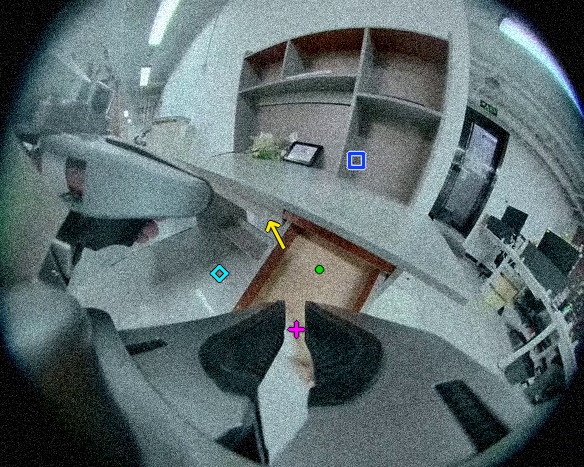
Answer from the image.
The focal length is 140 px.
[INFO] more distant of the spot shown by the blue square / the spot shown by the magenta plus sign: spot shown by the blue square
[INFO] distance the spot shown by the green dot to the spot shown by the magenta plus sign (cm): 13.0
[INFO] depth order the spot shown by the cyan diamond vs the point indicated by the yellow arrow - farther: spot shown by the cyan diamond
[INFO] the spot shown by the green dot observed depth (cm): 27.2
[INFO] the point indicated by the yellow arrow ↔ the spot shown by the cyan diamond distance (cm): 79.2
